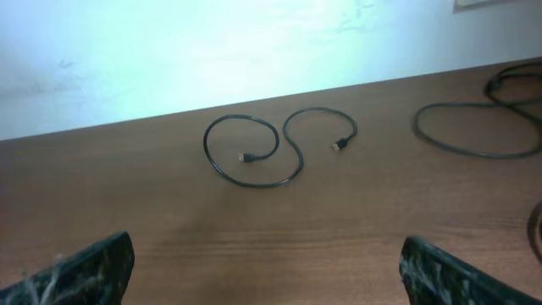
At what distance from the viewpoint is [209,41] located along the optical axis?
60.6 cm

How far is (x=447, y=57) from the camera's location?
23.67 inches

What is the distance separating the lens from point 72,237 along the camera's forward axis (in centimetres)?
45.0

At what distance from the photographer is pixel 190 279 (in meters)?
0.351

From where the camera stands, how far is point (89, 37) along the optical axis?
2.016 feet

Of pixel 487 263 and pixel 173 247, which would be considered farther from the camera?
pixel 173 247

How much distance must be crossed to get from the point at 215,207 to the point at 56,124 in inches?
24.98

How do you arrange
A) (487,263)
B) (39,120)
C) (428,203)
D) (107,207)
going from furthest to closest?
(39,120)
(107,207)
(428,203)
(487,263)

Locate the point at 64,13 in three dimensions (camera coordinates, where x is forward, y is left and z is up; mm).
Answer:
(584, 438, 297)

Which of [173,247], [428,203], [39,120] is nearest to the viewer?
[428,203]

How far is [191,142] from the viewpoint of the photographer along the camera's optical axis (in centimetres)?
60.0

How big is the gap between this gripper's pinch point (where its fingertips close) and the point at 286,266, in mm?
266

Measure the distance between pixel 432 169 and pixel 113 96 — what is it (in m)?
0.731

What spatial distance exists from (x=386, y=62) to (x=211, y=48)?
0.395 m

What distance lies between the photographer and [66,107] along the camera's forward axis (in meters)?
0.733

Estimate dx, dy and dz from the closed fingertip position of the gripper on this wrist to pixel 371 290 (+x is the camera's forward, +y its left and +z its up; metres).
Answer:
(0.202, -0.112, -0.116)

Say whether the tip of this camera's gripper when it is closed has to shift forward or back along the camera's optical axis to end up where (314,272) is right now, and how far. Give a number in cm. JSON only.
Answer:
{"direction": "forward", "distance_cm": 23.0}

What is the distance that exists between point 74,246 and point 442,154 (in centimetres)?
60.0

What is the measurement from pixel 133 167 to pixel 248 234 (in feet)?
1.073

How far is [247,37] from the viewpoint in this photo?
59.8cm

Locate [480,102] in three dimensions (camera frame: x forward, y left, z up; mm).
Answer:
(504, -393, 90)

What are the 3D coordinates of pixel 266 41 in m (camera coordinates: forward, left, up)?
(0.600, 0.005, 0.241)

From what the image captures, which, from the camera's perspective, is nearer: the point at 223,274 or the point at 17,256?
the point at 223,274

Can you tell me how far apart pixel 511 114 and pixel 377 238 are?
0.352 meters

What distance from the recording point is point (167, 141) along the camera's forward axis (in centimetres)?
62.5

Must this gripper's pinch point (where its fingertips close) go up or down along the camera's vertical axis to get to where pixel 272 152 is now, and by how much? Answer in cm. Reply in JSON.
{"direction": "up", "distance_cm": 3.4}

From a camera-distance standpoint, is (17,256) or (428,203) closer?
(428,203)
